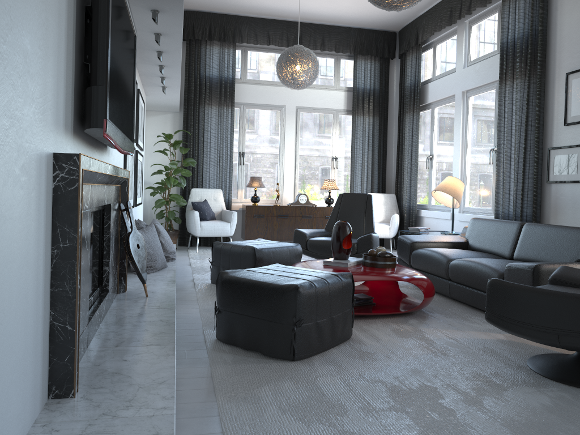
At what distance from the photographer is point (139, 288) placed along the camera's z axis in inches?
130

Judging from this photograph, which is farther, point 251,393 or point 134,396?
point 251,393

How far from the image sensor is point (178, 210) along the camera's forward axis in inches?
281

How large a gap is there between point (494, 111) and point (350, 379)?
4283 mm

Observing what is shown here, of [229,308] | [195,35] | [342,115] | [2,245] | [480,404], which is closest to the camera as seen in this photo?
[2,245]

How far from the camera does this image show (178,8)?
2.99 meters

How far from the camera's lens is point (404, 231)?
5503 mm

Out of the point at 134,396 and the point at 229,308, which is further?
the point at 229,308

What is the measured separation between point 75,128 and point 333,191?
19.5 feet

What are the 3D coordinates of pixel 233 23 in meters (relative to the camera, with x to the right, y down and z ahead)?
(-0.80, -2.46, 7.09)

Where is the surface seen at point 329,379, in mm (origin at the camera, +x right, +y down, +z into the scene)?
(173, 791, 2176)

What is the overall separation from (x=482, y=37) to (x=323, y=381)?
196 inches

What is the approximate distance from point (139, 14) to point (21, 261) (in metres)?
2.28

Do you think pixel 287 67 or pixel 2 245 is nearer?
pixel 2 245

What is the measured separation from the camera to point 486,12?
18.8 feet

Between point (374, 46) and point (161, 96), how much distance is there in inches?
134

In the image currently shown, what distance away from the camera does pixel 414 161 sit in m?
7.05

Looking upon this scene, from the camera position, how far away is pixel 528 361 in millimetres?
2448

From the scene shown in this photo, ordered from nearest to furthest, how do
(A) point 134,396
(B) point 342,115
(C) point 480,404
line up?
(A) point 134,396 < (C) point 480,404 < (B) point 342,115

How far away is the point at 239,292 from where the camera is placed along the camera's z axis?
2.58 m

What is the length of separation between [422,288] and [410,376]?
1074 mm

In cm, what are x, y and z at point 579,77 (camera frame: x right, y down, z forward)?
(247, -102, 429)

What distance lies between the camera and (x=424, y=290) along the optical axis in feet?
10.7
